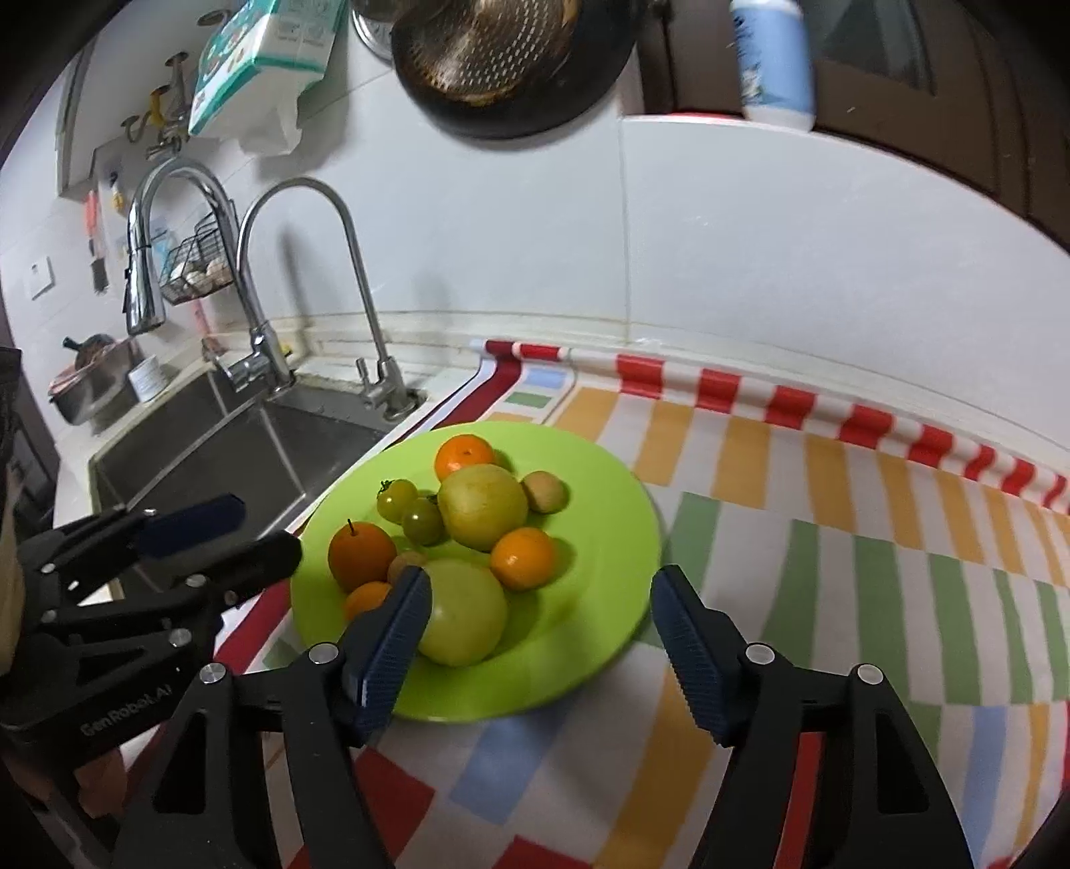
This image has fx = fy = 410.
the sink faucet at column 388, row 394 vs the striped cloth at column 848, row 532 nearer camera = striped cloth
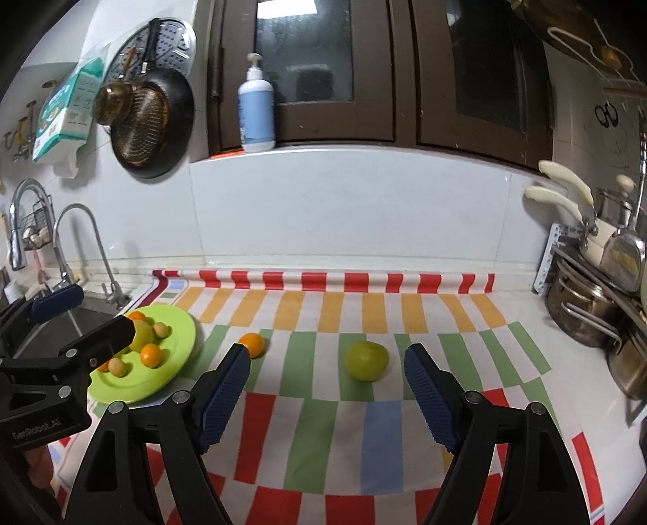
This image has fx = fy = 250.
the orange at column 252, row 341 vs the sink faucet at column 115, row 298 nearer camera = orange
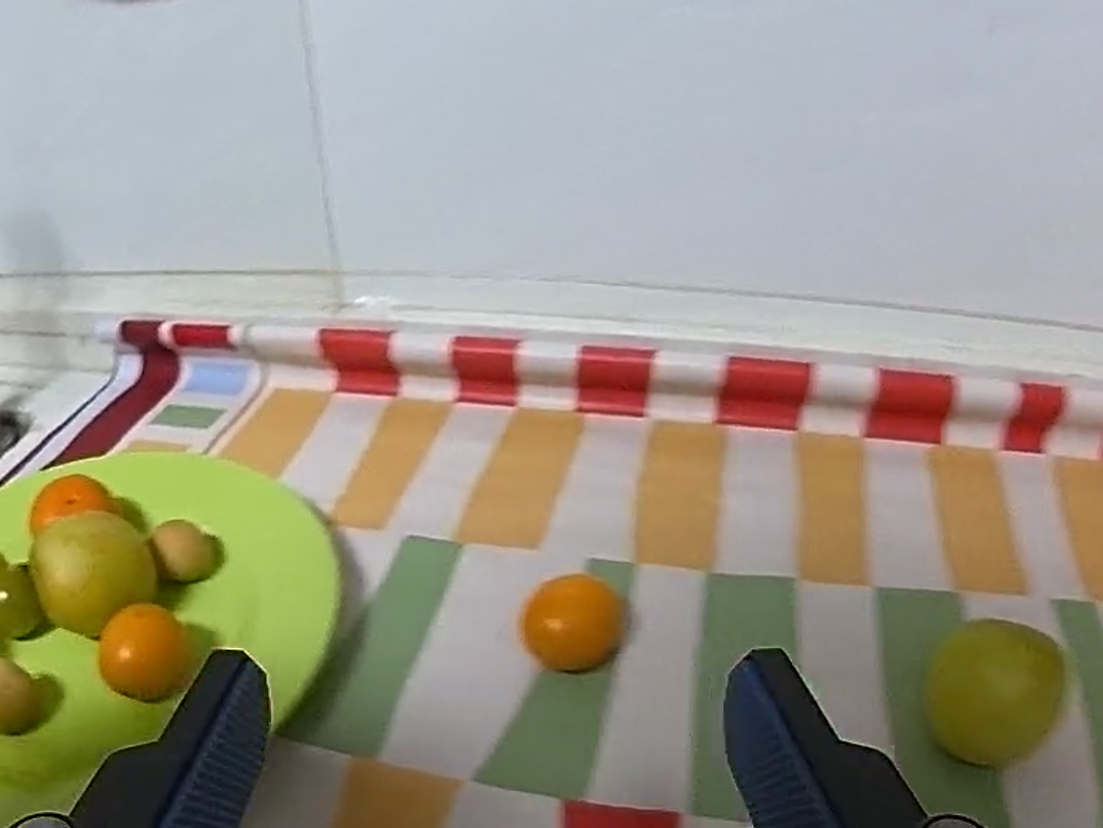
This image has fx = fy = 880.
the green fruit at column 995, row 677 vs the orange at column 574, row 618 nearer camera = green fruit
